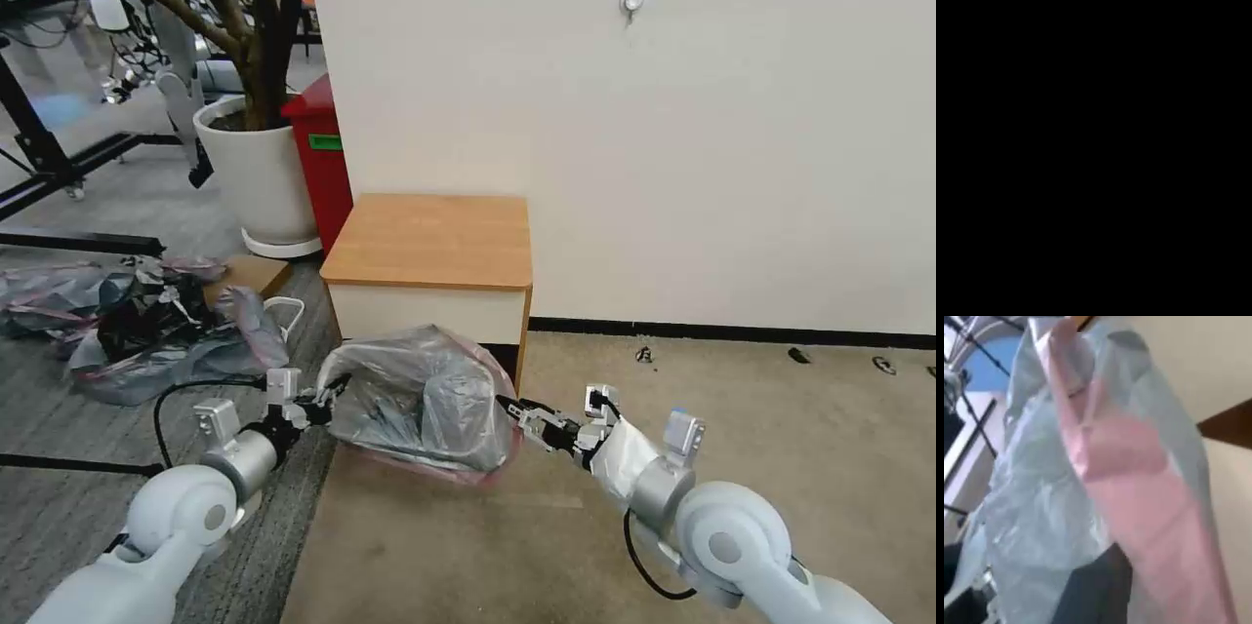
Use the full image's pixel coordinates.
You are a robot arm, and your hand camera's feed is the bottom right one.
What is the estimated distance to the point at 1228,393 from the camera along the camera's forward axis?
44.6cm

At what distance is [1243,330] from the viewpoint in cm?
37.9

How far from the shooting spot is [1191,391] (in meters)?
0.473

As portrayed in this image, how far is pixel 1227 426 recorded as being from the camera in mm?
669

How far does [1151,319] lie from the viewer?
1.411ft

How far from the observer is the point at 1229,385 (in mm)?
436

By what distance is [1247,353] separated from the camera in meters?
0.395

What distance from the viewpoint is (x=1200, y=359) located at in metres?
0.432
